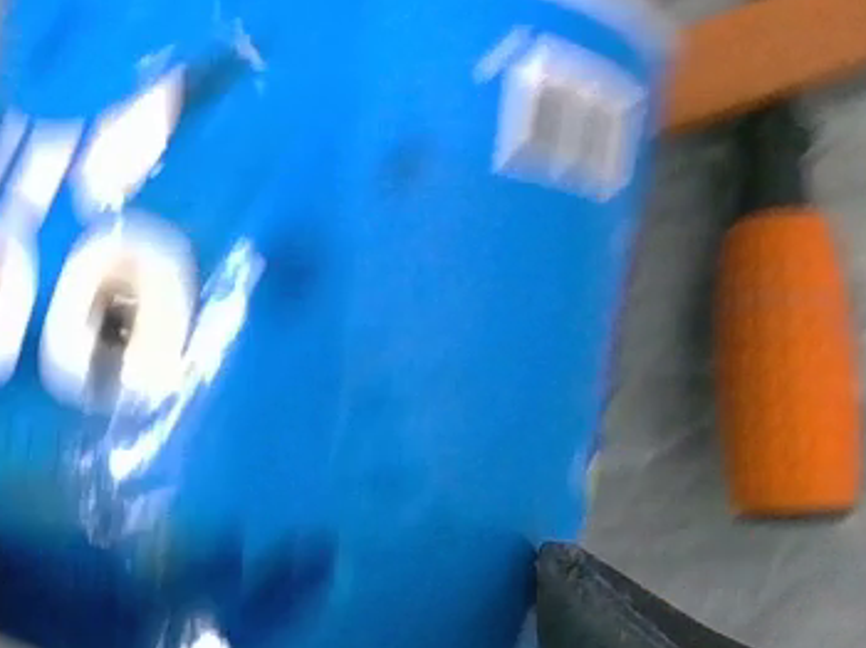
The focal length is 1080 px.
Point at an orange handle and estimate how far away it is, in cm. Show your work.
Position in the image: (788, 342)
Edge pixels: (776, 210), (797, 516)
Size in pixels = √((797 - 776)² + (516 - 210)²) = 307 px
Real size ≈ 6.3 cm
Distance = focal length × real size / size in pixels = 1080 × 6.3 / 307 = 22.2 cm
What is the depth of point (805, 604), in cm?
23.5
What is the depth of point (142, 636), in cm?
13.5
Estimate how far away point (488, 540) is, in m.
0.140
